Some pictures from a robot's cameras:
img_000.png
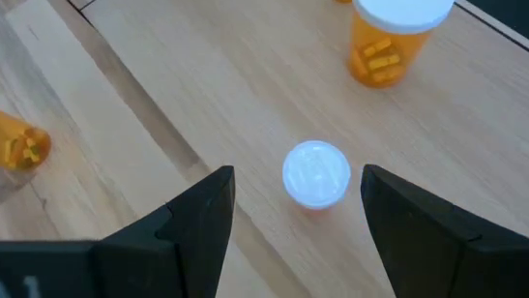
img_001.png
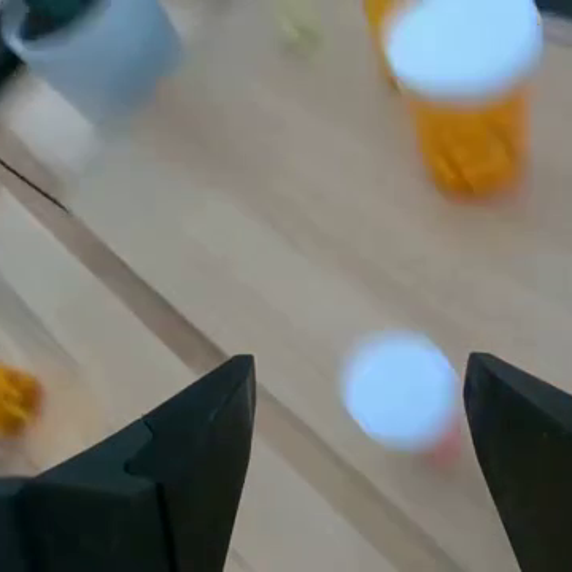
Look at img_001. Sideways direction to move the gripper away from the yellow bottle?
Left.
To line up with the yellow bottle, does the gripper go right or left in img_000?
Left.
